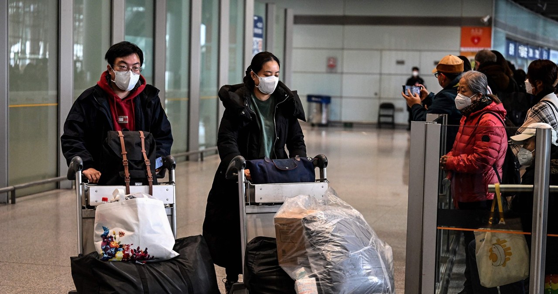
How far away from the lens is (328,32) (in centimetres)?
2230

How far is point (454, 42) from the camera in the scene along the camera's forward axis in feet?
70.5

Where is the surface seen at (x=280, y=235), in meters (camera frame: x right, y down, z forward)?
(0.01, 0.43, 3.15)

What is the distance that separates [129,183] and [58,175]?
5220 millimetres

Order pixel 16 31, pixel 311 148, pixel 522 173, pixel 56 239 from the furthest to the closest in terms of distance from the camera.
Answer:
pixel 311 148 > pixel 16 31 > pixel 56 239 > pixel 522 173

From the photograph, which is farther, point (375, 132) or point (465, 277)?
point (375, 132)

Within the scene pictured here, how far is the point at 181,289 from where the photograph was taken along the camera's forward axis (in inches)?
123

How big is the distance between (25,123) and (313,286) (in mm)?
5575

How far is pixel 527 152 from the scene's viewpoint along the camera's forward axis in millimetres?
3068

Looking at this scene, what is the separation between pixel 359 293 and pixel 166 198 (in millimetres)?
1121

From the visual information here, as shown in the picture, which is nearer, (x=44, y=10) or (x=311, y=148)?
(x=44, y=10)

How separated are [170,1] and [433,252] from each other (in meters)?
8.28

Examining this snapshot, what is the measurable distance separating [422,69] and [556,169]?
1920 centimetres

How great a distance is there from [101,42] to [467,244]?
6599mm

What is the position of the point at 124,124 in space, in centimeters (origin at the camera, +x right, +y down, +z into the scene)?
(-84, -13, 354)

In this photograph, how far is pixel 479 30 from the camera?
21156 millimetres

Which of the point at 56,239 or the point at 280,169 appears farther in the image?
the point at 56,239

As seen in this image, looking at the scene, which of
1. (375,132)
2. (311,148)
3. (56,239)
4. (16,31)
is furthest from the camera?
(375,132)

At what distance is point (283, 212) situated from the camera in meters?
3.18

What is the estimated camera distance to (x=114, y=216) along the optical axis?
3014 mm

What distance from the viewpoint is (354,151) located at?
13.9m

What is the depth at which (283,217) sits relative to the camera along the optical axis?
313cm

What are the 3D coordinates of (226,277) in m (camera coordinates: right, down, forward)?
(-0.31, 0.78, 3.87)
